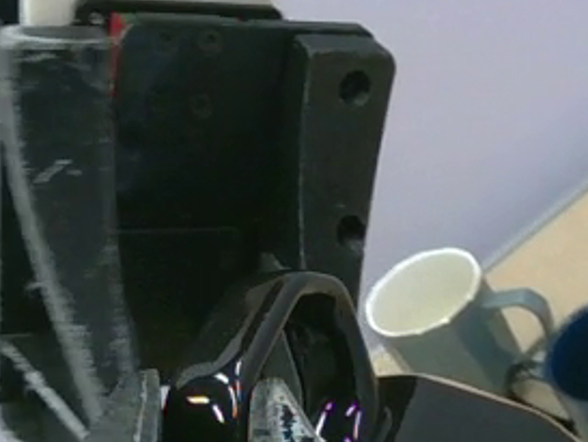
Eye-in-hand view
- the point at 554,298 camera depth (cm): 73.9
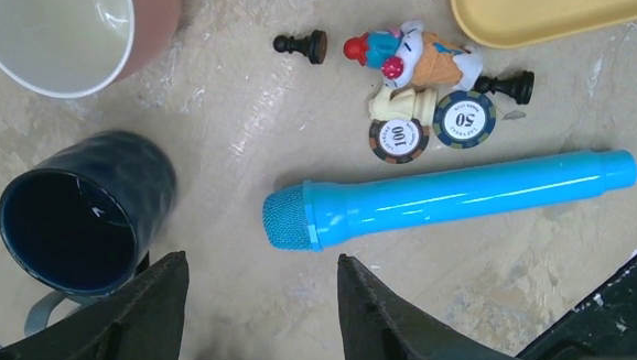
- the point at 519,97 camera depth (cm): 29.6
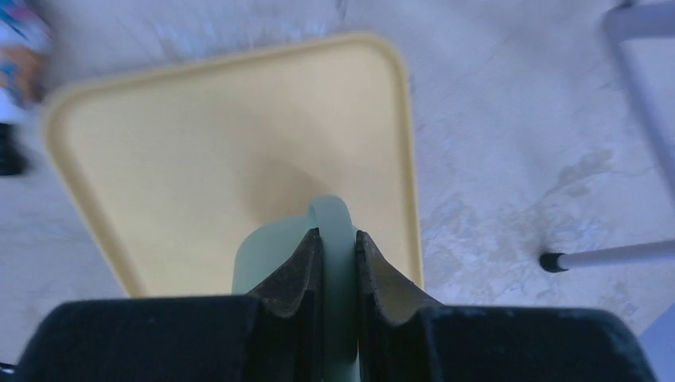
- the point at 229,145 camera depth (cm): 22.7
